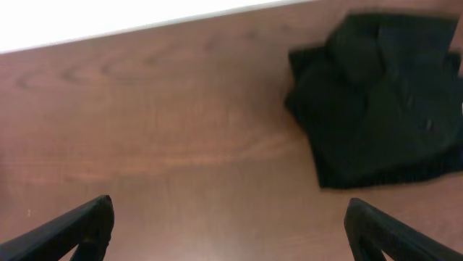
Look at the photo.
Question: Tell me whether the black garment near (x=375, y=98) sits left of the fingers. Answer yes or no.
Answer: no

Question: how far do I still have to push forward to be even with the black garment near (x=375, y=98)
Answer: about 22.7 centimetres

